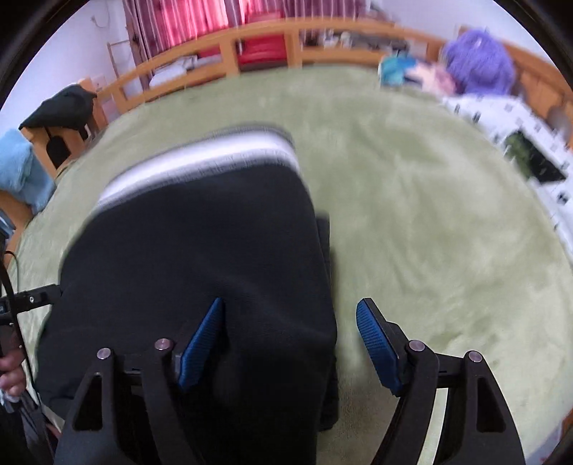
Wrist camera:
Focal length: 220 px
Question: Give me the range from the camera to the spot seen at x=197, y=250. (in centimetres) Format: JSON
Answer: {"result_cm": 13.0}

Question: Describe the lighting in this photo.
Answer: bright and fairly even

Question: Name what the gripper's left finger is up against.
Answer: dark black fabric

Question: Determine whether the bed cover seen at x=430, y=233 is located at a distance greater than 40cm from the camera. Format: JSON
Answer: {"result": false}

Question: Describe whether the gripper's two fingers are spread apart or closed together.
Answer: The two fingers are spread apart.

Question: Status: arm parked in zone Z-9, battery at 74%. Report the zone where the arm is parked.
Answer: The arm is parked in zone Z-9.

